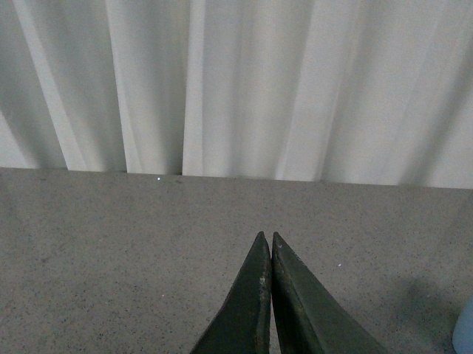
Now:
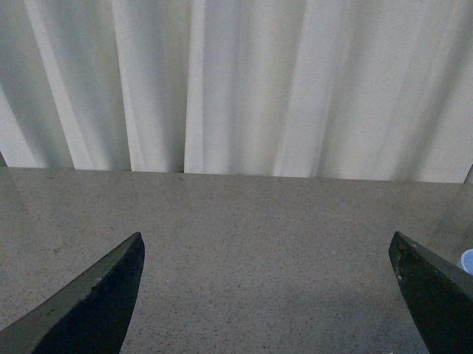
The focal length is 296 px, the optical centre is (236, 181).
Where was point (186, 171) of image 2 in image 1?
[184, 173]
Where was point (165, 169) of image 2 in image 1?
[162, 172]
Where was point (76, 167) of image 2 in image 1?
[69, 168]
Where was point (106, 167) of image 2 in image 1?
[101, 169]
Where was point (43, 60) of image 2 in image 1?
[32, 56]
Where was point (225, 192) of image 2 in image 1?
[225, 196]
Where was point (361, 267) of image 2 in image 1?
[369, 281]
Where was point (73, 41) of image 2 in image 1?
[64, 35]
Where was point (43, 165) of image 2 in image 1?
[35, 166]
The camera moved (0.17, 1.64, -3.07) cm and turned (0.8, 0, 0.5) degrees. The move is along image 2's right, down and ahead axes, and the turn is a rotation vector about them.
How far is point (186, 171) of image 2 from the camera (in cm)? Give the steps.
In image 1: (184, 173)
Lens distortion: small
Without the rotation = (184, 173) rotated by (-0.8, 0, -0.5) degrees = (184, 178)
Parallax in y = 178 - 171 = 7 px, too small to triangulate
Depth by eye ~ 68.7 cm
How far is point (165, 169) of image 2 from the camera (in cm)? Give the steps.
In image 1: (162, 172)
Lens distortion: small
Without the rotation = (162, 172) rotated by (-0.8, 0, -0.5) degrees = (162, 177)
Parallax in y = 177 - 169 = 8 px, too small to triangulate
Depth by eye ~ 68.5 cm
